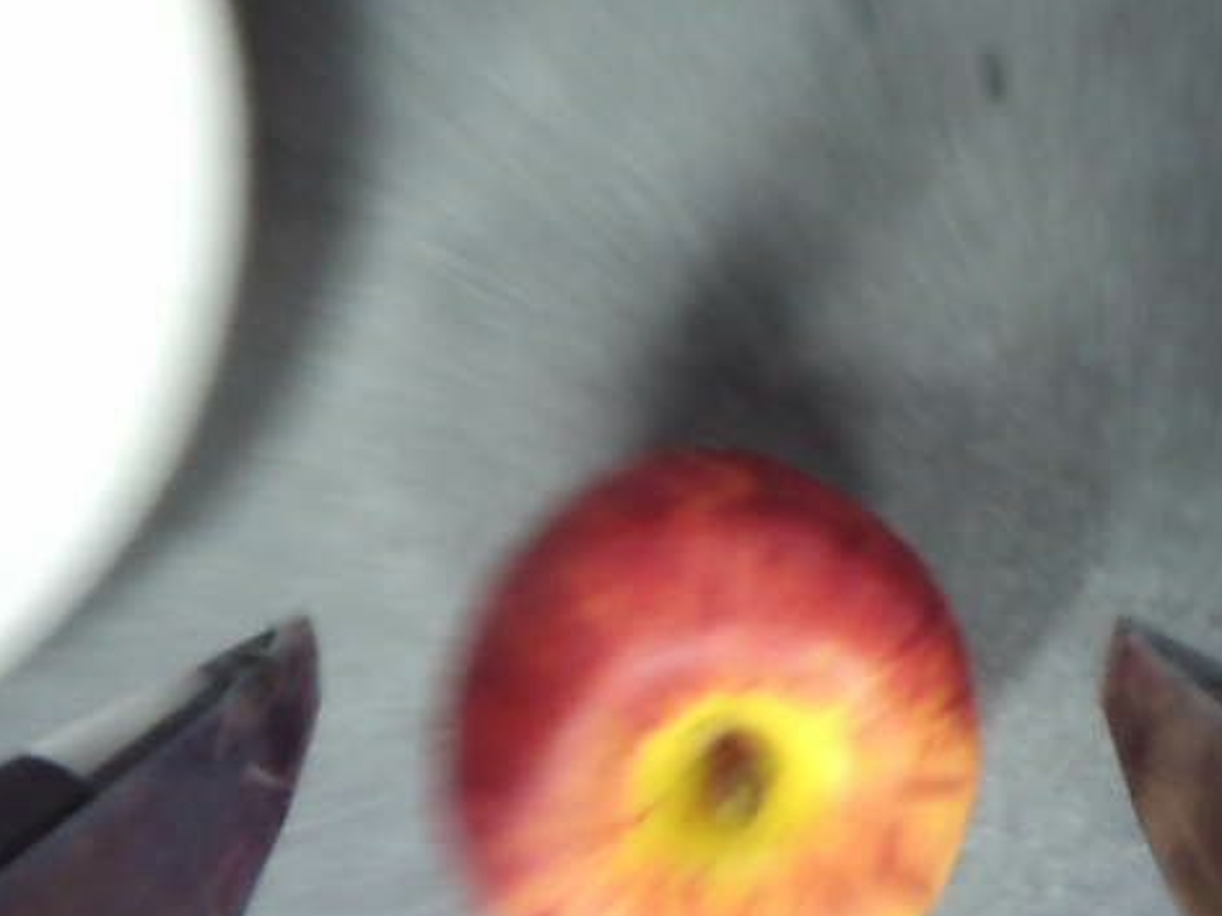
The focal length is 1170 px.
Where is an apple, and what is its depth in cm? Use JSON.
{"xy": [714, 738], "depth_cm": 13.8}
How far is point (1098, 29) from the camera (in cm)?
19.1
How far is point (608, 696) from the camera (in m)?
0.133
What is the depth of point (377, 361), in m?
0.199
